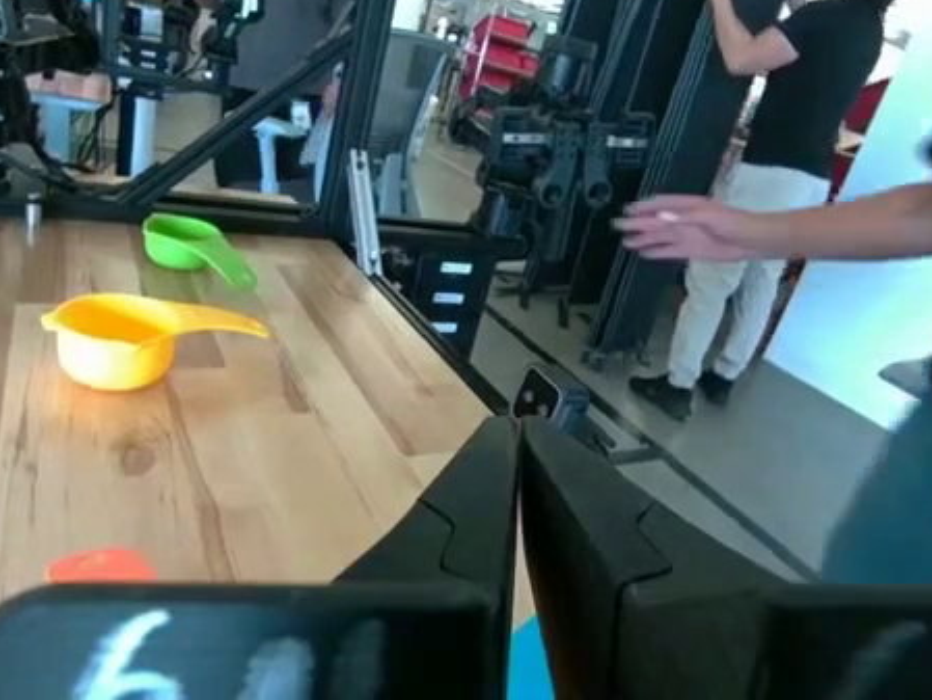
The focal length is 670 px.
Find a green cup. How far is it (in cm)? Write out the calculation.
Location: (187, 246)
Edge pixels: (143, 232), (245, 261)
Size in pixels = sqrt((245 - 143)**2 + (261 - 232)**2) = 106 px
True size ~ 9.6 cm
Depth = focal length * true size / size in pixels = 670 * 9.6 / 106 = 60.7 cm
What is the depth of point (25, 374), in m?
0.415
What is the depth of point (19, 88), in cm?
59.6
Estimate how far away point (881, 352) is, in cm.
311.4
